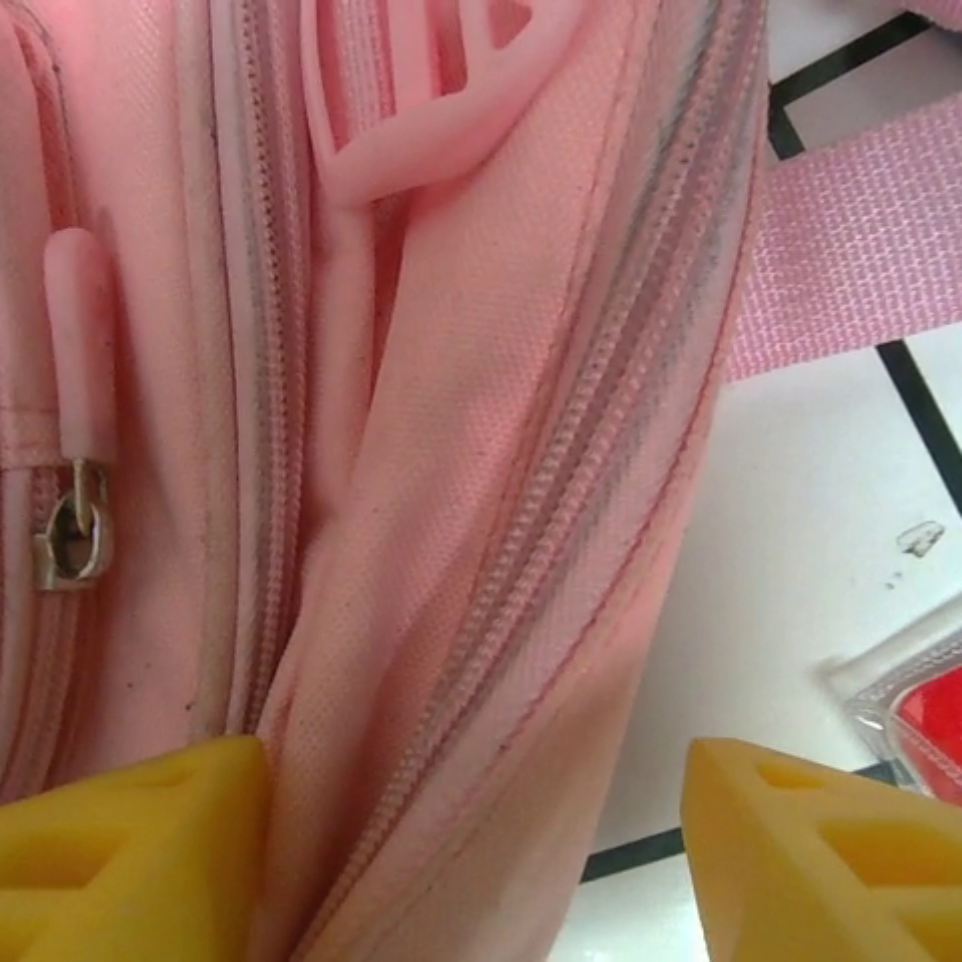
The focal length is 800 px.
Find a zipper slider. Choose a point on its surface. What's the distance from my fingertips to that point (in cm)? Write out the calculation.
Where the fingertips would meet: at (477, 774), depth ≈ 9.4 cm
Zipper slider: at (75, 546), depth ≈ 10.0 cm
Forward = object depth − fingertip depth = 10.0 − 9.4 = 0.6 cm
Right of the fingertips ≈ -5.1 cm
Down from the fingertips ≈ -2.7 cm
Straight-line distance = √(forward² + right² + down²) = √(0.6² + (-5.1)² + (-2.7)²) = 5.8 cm
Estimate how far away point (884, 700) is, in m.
0.114
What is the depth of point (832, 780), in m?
0.078
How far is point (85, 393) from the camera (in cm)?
9.8
